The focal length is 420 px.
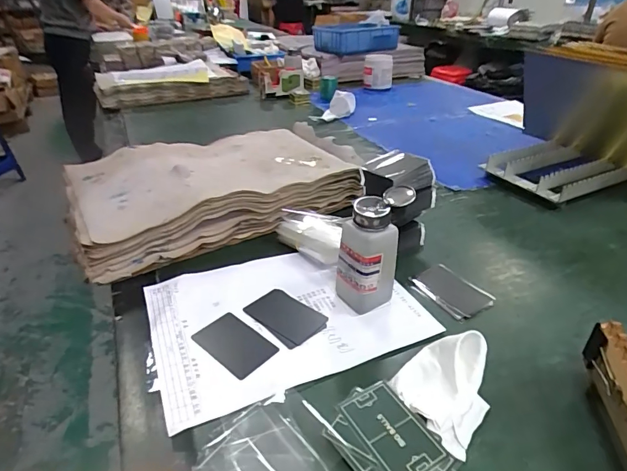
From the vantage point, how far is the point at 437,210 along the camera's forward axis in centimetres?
68.4

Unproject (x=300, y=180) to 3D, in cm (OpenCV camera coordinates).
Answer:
(-1.9, -8.3, 62.7)

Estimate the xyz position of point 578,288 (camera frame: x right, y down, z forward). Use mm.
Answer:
(338, 67, 528)

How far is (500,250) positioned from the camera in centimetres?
58.4

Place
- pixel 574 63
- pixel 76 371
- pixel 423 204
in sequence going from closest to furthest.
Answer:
pixel 423 204, pixel 574 63, pixel 76 371

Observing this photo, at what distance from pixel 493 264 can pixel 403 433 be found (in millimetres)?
289

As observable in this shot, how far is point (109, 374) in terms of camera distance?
1.35m

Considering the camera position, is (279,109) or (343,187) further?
(279,109)

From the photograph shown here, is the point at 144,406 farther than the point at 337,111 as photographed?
No

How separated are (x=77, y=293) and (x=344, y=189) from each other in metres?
1.43

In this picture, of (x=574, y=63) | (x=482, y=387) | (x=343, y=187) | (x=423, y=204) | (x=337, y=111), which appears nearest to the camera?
(x=482, y=387)

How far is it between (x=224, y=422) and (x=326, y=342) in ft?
0.43

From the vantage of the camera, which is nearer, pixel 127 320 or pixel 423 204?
pixel 127 320

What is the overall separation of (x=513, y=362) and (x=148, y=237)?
44.5cm

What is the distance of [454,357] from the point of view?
0.38 meters

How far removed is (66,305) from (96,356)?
33.0 cm

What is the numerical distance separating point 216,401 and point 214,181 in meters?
0.32

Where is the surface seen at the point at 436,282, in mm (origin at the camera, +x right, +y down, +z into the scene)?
(157, 60, 531)

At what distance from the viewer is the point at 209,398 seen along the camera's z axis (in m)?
0.39

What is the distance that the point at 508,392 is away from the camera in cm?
39.1

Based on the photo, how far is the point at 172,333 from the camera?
452 mm

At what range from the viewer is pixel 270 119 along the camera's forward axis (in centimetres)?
125.2

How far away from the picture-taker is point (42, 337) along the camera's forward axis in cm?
148.2
